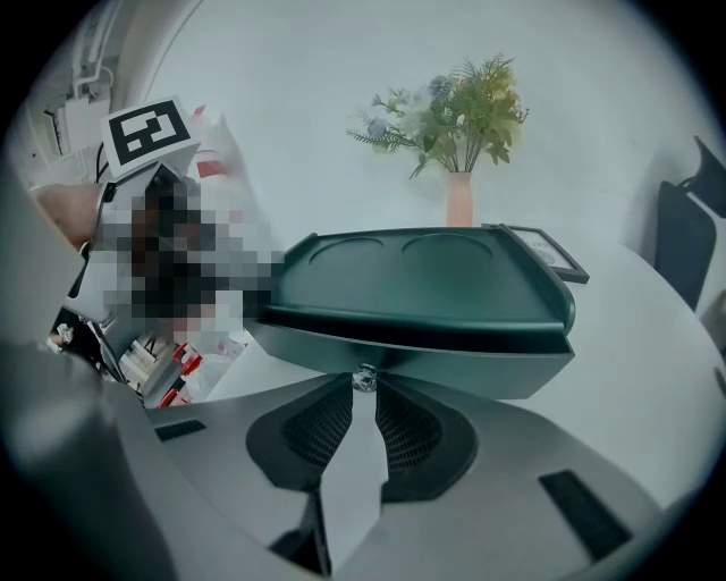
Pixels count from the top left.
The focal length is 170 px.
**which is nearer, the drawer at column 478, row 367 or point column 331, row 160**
The drawer at column 478, row 367.

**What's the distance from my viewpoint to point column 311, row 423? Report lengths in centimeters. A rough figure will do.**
6 cm.

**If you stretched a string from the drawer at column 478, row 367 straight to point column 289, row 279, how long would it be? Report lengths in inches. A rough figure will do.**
7 in.

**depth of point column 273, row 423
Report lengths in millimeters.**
48 mm.

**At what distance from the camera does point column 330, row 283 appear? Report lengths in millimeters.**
144 mm.

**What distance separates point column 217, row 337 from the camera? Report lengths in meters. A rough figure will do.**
0.93 m.

